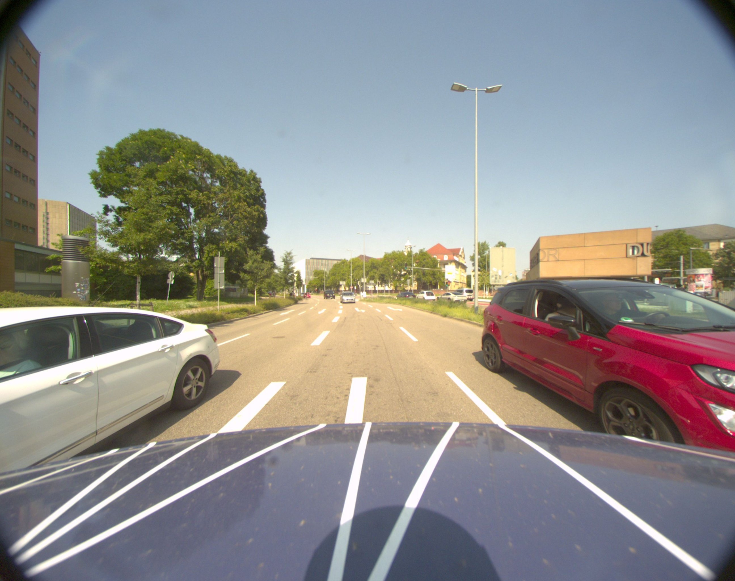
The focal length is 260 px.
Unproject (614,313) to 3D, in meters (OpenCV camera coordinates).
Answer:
(3.09, 0.26, 3.24)

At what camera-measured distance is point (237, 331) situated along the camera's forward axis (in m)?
11.8

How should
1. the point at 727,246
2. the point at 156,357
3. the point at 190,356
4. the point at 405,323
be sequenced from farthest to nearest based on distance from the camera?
the point at 727,246
the point at 405,323
the point at 190,356
the point at 156,357

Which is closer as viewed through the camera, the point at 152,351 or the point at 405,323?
the point at 152,351

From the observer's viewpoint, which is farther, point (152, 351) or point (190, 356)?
point (190, 356)

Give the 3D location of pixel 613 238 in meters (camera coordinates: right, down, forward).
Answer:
(25.21, -5.66, 26.63)

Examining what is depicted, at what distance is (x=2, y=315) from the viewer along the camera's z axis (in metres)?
10.2

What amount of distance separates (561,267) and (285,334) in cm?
3105

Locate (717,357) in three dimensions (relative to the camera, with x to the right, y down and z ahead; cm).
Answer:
(279, 52, 207)

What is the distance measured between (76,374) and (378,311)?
18.9 meters

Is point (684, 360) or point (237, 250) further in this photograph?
point (237, 250)

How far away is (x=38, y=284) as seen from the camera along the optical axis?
2020 centimetres

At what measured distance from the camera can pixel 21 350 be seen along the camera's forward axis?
195 centimetres

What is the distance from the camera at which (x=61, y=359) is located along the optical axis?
223 centimetres

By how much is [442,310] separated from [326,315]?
7835 millimetres

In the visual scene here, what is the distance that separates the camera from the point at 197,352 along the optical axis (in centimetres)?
376

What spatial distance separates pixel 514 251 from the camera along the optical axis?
36.9 feet

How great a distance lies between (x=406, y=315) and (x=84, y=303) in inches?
685

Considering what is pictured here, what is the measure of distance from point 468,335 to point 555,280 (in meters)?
30.2

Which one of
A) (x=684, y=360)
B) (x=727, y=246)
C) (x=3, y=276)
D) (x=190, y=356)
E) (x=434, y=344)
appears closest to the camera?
(x=684, y=360)

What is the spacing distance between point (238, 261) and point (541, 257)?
35477 millimetres

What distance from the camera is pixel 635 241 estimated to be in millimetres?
25877

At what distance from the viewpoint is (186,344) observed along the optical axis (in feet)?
11.9
